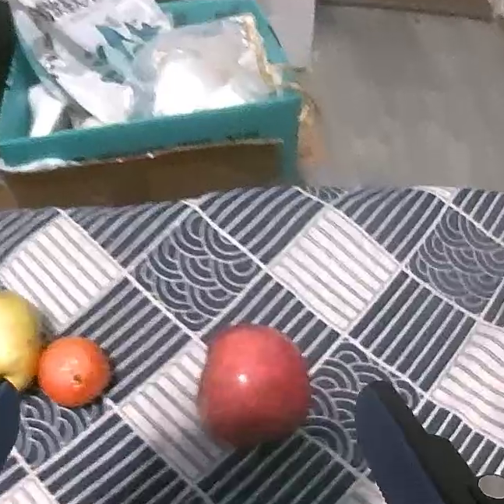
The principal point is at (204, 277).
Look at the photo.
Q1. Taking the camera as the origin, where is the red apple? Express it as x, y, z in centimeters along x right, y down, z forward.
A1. (3.5, 6.5, 24.1)

